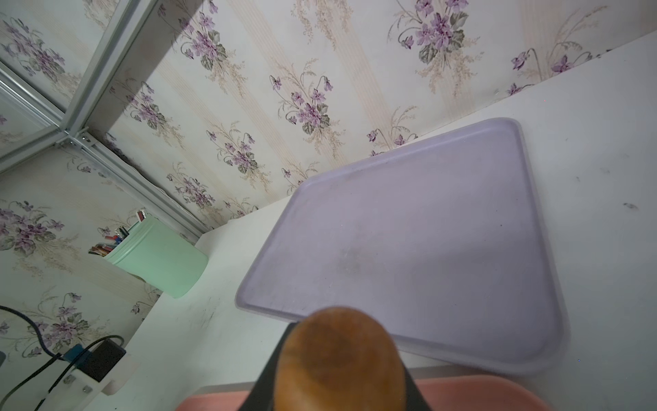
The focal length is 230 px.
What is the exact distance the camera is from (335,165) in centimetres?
49.9

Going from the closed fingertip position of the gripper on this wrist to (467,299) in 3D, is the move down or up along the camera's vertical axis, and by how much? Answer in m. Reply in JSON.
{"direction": "down", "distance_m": 0.022}

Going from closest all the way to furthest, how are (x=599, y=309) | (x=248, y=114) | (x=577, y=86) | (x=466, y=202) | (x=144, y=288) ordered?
(x=599, y=309) < (x=466, y=202) < (x=577, y=86) < (x=248, y=114) < (x=144, y=288)

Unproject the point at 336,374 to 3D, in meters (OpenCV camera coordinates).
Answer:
(0.001, 0.040, 0.059)

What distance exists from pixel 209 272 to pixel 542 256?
1.816 feet

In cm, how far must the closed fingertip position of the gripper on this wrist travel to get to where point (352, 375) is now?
3.8

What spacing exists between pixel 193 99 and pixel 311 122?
256 mm

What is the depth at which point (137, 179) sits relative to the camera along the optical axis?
0.634 m

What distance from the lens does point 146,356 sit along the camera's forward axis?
429 mm

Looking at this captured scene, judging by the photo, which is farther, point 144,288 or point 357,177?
point 144,288

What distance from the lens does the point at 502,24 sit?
1.018ft

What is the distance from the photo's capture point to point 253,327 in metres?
0.314

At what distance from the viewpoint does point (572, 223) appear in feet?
0.604

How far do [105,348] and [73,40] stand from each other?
0.543 m

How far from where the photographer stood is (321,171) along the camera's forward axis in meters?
0.518

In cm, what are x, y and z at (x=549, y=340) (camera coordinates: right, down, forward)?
(14.0, 8.2, 14.8)

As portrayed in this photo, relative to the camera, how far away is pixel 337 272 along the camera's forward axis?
0.947 ft

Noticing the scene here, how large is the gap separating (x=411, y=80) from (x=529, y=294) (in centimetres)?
32.2

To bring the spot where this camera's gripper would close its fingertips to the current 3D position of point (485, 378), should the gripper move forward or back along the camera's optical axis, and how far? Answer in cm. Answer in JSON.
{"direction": "forward", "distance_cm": 5.0}

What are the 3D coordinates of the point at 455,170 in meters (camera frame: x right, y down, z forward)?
(0.156, -0.039, 0.288)

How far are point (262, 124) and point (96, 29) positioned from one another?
0.329 metres

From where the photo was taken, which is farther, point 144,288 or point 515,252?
point 144,288

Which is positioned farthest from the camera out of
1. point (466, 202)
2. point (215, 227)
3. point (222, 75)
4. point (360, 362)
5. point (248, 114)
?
point (215, 227)

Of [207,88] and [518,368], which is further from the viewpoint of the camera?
[207,88]

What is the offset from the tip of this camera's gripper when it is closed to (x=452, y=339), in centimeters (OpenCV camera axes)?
(9.3, 4.6, 8.2)

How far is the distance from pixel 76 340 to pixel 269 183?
509 mm

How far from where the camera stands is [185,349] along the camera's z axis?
1.215ft
